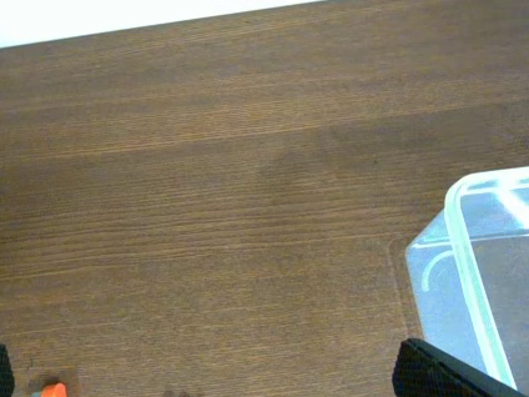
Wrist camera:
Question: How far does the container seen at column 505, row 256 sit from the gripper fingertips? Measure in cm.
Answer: 30.1 cm

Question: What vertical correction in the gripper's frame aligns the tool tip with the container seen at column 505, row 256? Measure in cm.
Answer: 8.3 cm down

